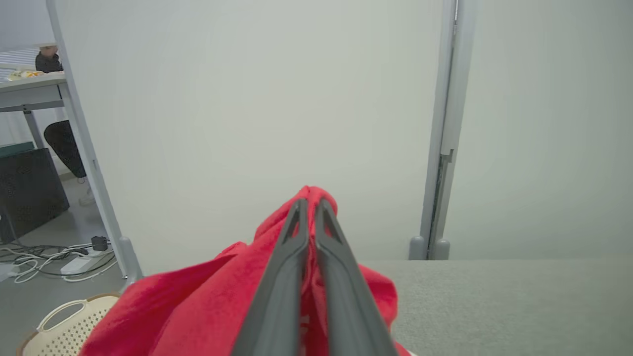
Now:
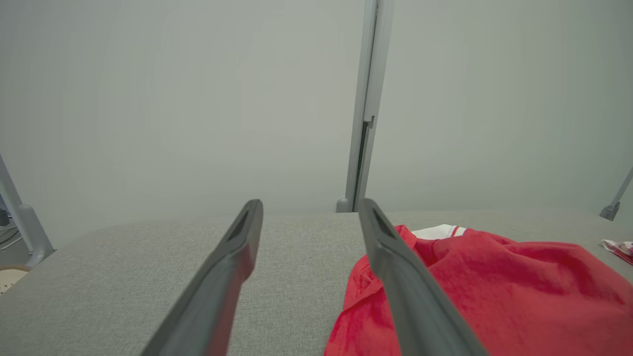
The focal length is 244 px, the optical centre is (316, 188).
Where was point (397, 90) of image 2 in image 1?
[479, 121]
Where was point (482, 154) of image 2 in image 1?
[586, 186]
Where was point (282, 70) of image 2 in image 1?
[354, 109]
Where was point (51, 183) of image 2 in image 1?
[146, 218]
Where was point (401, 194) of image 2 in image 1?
[486, 233]
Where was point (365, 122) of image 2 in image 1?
[442, 156]
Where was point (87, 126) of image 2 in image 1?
[179, 169]
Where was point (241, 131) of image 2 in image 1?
[312, 169]
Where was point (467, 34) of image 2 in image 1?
[560, 55]
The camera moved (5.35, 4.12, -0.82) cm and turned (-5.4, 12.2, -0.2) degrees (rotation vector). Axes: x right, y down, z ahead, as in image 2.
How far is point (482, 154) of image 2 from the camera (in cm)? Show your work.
Same point in image 1: (586, 186)
Lens distortion: too large to triangulate
Depth ≈ 76.1 cm
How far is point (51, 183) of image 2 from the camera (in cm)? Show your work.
Same point in image 1: (146, 218)
Lens distortion: too large to triangulate
Depth ≈ 65.5 cm
